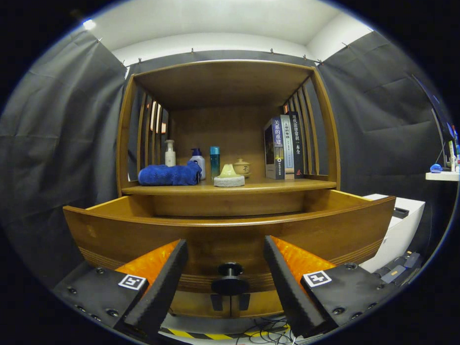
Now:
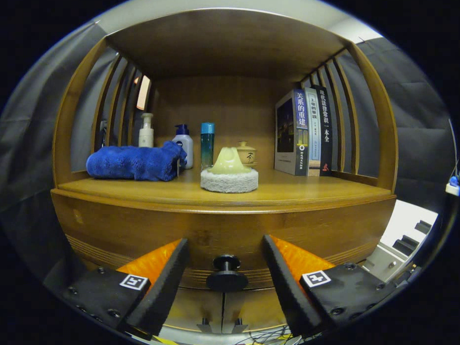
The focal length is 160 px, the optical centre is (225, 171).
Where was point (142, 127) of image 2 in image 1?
[167, 150]
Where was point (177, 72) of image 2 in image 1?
[188, 105]
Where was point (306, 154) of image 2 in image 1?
[283, 164]
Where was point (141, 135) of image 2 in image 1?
[166, 156]
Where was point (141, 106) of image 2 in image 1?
[163, 133]
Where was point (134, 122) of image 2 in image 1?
[160, 146]
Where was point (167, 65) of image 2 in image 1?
[180, 100]
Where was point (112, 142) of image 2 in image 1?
[148, 162]
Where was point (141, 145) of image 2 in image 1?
[167, 163]
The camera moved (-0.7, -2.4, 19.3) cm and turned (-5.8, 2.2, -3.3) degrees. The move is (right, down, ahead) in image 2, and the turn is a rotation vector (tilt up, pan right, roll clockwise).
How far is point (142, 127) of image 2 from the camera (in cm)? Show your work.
Same point in image 1: (167, 150)
Lens distortion: too large to triangulate
Estimated depth ≈ 45.3 cm
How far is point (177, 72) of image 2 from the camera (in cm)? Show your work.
Same point in image 1: (188, 105)
Lens distortion: too large to triangulate
Estimated depth ≈ 46.8 cm
